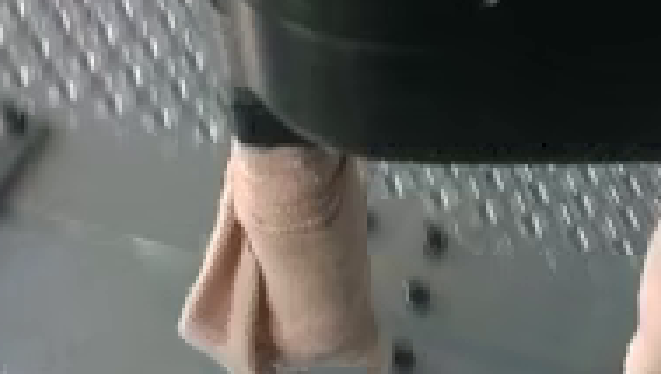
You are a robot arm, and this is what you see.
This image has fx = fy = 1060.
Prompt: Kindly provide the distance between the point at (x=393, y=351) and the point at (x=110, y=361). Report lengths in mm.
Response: 98

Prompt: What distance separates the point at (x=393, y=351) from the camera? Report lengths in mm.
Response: 384

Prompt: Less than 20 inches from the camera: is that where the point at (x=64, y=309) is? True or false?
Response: true

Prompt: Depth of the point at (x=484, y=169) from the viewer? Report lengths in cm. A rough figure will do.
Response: 46

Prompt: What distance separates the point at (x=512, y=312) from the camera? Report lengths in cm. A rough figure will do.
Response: 40

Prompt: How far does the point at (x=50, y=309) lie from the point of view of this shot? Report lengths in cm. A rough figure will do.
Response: 38

